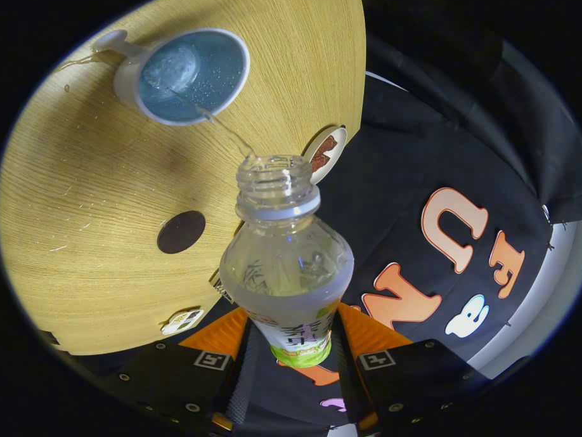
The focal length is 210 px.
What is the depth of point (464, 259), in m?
0.57
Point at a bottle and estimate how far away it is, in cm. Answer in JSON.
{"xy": [287, 266], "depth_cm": 8.1}
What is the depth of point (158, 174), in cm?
23.1
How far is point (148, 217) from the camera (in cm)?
25.8
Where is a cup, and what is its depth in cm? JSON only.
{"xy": [183, 76], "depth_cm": 13.0}
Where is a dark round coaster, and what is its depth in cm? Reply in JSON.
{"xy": [181, 231], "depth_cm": 34.8}
